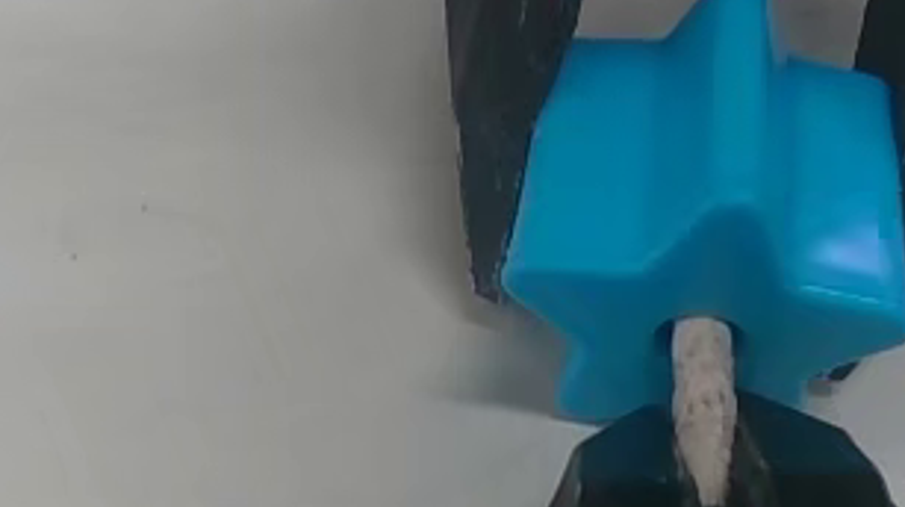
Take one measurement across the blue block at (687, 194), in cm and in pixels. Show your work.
Actual size ~ 3.1 cm
Edge pixels: (521, 212), (896, 173)
Size in pixels = sqrt((896 - 521)**2 + (212 - 173)**2) = 377 px
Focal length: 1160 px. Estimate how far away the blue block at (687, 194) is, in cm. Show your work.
Distance from the camera = focal length * actual size / size in pixels = 1160 * 3.1 / 377 = 9.5 cm
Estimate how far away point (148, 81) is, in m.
0.129
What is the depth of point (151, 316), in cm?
11.0
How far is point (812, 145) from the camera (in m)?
0.096
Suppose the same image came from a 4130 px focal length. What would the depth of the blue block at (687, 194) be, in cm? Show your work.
Distance from the camera = focal length * actual size / size in pixels = 4130 * 3.1 / 377 = 34.0 cm
